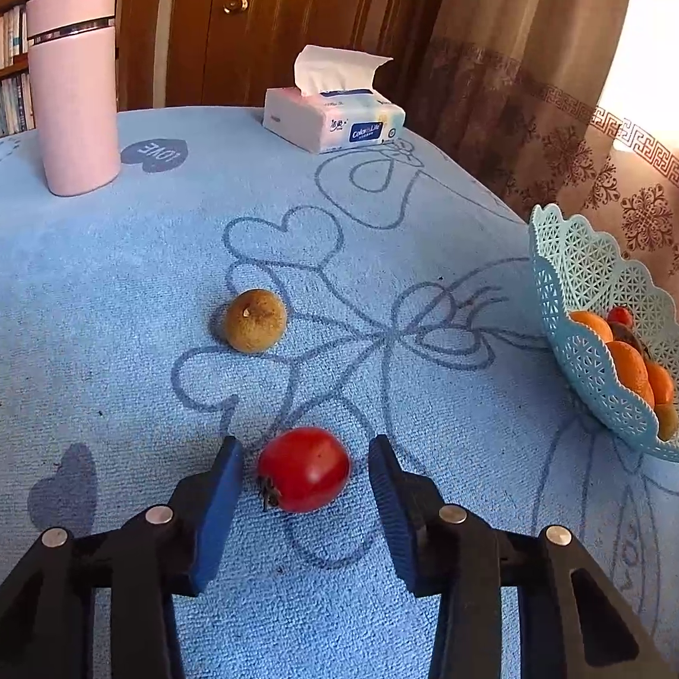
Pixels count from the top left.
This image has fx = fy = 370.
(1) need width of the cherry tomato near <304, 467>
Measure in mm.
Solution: 30
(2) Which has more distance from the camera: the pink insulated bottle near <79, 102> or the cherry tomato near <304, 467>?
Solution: pink insulated bottle
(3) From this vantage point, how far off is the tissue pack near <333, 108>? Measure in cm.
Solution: 27.8
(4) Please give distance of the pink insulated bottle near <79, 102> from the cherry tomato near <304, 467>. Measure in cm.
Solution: 25.7
